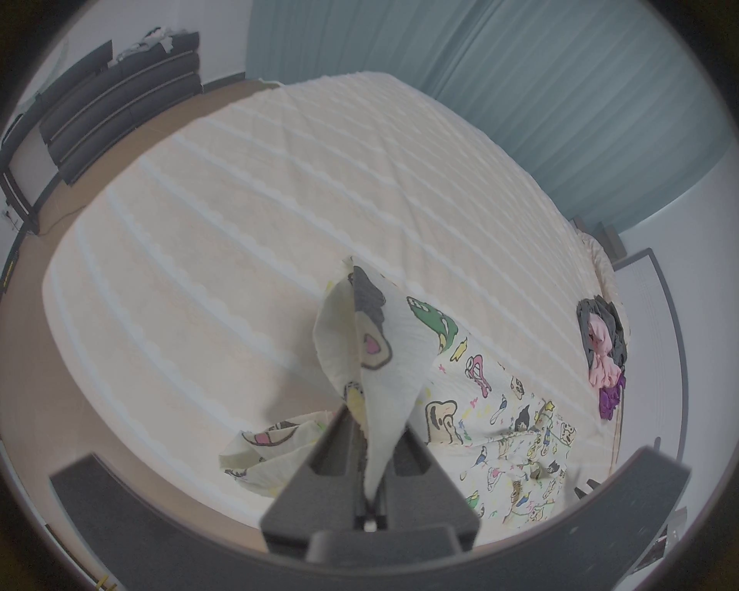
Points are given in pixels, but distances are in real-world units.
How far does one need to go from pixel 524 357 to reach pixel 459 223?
0.900 feet

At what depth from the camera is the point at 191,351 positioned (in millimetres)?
147

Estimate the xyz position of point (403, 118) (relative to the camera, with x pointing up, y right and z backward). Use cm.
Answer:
(52.2, 10.3, -46.2)

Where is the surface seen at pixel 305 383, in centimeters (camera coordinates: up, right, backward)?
(-8.3, -6.0, -17.5)

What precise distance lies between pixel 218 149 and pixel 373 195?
270 mm

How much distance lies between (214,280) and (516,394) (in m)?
0.420

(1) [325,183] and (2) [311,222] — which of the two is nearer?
(2) [311,222]

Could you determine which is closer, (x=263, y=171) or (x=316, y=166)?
(x=263, y=171)

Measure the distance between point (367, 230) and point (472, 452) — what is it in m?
0.312

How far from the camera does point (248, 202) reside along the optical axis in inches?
8.52

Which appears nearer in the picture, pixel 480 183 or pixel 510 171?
pixel 480 183

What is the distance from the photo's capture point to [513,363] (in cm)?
27.8

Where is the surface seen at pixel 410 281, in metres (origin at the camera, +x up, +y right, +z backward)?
(0.019, 0.054, -0.256)

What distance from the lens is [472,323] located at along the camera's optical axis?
27.2 centimetres

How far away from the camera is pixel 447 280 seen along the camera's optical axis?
0.924ft

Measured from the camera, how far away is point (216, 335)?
0.161 m

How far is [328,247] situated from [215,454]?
0.816ft

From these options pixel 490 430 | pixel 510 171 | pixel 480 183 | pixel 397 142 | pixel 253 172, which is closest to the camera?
pixel 490 430

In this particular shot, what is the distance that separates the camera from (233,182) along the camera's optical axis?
219 mm

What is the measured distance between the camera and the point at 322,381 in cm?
18.1

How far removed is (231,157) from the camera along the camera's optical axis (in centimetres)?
23.1

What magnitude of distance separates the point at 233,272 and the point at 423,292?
0.228 m

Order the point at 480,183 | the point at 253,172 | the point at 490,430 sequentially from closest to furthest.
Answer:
the point at 490,430 < the point at 253,172 < the point at 480,183
